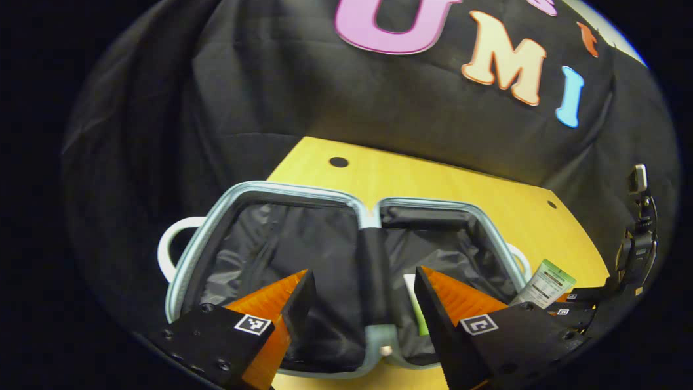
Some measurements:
Query: Out of the surface at <219, 81> and the surface at <389, 46>, which one is the farther away?
Result: the surface at <219, 81>
Query: From this vantage point, how far off is the surface at <446, 251>?
Result: 33.1cm
Query: In this image, which is closer: the surface at <349, 211> or the surface at <516, 96>?
Result: the surface at <349, 211>
Query: Work out how far the surface at <261, 131> is from the camera's viewpoint.
Result: 63.1cm
Query: How far back from the lens is the surface at <465, 149>?
Result: 60.6cm
Query: how far is the surface at <389, 46> from the surface at <465, 149> in real life
Result: 44.4cm
